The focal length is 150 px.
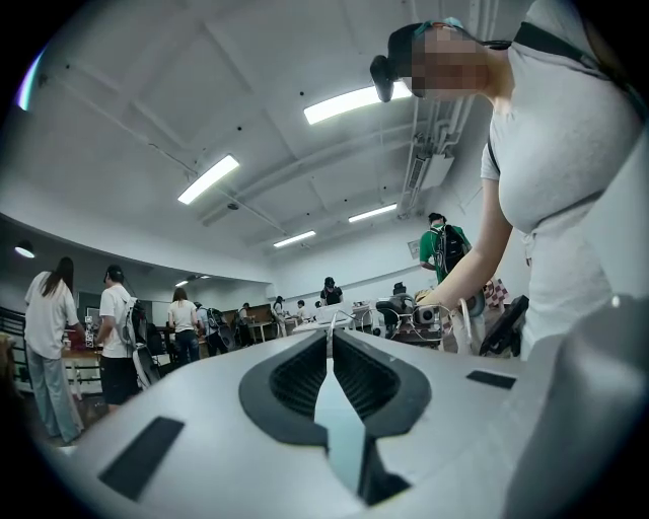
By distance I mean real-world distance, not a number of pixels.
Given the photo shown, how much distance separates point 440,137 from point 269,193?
140.41 inches

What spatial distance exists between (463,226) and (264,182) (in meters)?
4.564

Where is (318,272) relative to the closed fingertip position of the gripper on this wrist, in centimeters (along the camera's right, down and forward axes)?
(-28.7, 47.1, 497.6)

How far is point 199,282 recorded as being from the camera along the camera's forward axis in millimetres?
5211

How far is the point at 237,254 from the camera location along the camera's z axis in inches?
157.81

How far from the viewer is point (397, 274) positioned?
4.729 m

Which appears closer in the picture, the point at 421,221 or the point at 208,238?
the point at 208,238

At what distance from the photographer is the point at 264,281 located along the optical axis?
192.16 inches

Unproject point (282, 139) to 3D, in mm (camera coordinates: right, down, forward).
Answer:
(-734, -1923, 2095)

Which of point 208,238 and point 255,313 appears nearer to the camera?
point 208,238

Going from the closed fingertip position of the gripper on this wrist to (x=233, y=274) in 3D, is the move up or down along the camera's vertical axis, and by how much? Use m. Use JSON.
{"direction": "down", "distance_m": 0.422}

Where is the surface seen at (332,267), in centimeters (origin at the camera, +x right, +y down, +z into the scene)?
(16.0, 35.2, 505.1)

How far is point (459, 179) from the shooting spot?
255.2cm

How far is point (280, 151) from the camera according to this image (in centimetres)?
230.4

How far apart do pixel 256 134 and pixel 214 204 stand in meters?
1.850

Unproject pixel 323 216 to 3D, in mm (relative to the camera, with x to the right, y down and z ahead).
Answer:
(-93, -1136, 4240)

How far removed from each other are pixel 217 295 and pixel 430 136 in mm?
7739

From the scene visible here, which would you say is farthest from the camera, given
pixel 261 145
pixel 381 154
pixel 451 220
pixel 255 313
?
pixel 255 313

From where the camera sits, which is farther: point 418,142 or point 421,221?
point 421,221

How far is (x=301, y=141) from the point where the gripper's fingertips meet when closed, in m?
2.926

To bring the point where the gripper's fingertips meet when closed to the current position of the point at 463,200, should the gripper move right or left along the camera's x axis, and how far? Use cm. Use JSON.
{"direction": "right", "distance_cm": 305.6}

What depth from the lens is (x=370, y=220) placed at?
15.989 feet

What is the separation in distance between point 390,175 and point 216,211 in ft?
13.491

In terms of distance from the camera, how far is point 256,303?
4.833 metres

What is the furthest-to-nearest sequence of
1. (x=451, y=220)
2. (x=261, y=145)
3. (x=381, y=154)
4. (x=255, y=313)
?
(x=255, y=313) → (x=451, y=220) → (x=381, y=154) → (x=261, y=145)

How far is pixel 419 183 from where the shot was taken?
3.084m

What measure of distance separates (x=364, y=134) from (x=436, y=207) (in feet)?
10.422
